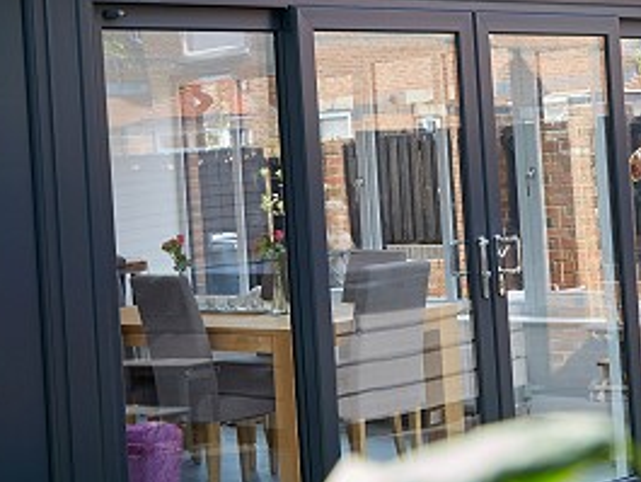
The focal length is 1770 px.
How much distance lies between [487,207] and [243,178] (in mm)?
1143

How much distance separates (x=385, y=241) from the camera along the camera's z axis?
6.50 metres

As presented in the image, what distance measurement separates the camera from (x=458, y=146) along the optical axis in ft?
22.2

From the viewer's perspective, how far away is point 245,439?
244 inches

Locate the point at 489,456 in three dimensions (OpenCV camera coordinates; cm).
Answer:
(4, 5, 37)

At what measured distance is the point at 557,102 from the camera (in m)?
7.13

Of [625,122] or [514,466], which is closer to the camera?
[514,466]

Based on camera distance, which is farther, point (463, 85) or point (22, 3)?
point (463, 85)

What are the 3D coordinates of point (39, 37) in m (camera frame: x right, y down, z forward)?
(-0.87, -0.63, 5.57)

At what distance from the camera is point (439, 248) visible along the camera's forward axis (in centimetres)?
672

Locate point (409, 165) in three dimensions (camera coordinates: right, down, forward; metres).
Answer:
(0.33, -0.28, 6.55)

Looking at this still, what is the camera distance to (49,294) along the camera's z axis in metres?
5.57

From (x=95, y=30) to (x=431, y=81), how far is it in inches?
58.9

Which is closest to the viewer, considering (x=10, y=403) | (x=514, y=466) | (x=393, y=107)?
(x=514, y=466)

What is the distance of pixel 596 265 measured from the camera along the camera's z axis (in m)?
7.31

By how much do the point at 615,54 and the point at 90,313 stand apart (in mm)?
2719

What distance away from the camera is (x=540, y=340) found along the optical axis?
278 inches

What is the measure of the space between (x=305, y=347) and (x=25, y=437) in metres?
1.16

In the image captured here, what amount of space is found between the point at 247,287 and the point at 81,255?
754mm

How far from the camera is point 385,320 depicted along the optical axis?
655 centimetres

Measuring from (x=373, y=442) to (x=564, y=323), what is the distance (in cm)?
110

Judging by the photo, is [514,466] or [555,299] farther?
[555,299]

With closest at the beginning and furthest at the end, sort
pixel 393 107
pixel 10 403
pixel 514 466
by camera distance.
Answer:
1. pixel 514 466
2. pixel 10 403
3. pixel 393 107
